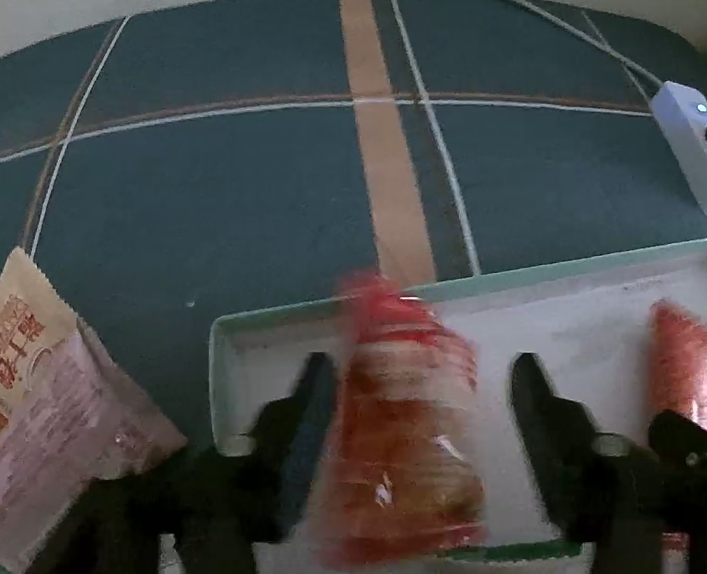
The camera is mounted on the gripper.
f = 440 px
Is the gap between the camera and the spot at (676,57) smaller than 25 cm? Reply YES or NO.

NO.

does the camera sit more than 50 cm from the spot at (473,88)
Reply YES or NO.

NO.

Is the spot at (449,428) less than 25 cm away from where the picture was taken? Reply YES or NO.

YES.

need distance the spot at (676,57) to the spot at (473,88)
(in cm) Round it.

Around 29 cm.

